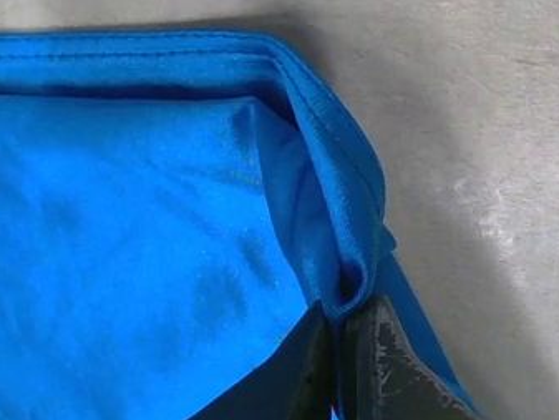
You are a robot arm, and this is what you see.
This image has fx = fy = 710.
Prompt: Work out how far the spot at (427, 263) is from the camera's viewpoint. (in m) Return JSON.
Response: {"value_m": 0.190}

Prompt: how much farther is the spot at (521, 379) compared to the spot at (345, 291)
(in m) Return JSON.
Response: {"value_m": 0.052}

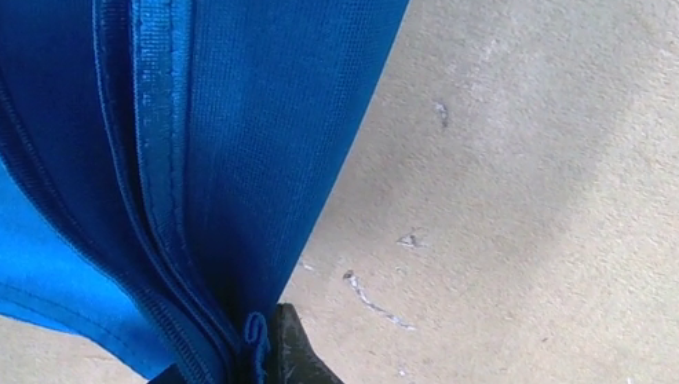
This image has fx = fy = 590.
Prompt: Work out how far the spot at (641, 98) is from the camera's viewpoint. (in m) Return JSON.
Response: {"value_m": 0.146}

